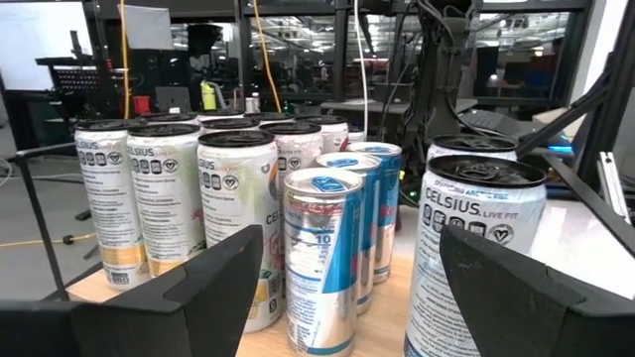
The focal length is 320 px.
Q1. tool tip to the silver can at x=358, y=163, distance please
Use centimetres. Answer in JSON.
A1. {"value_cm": 15.2}

